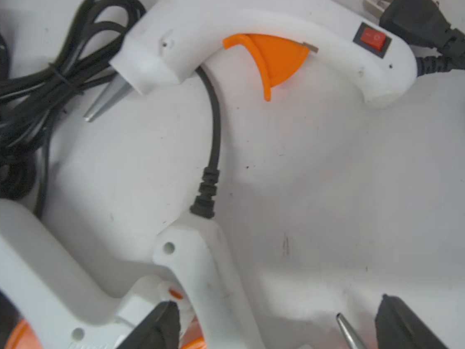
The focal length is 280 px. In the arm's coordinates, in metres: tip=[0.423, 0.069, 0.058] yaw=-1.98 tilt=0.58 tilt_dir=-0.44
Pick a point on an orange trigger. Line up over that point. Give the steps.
Orange trigger: at (279, 55)
Where the gripper would land: (262, 270)
Offset right in the picture ≈ 0.007 m
Offset up in the picture ≈ 0.097 m
Picture right, in the arm's axes = (cos(yaw), sin(yaw)) = (cos(-1.98), sin(-1.98)) = (-0.398, -0.917)
Picture up, in the arm's axes = (-sin(yaw), cos(yaw)) = (0.917, -0.398)
Move = offset right × picture right + offset up × picture up = 0.007 × (-0.398, -0.917) + 0.097 × (0.917, -0.398) = (0.086, -0.045) m
Goal = tip + move = (0.423, 0.069) + (0.086, -0.045) = (0.509, 0.024) m
Length of the move = √(0.086² + (-0.045)²) = 0.097 m
Lined up to begin with (within 0.02 m)? 0.097 ≥ 0.02, so no
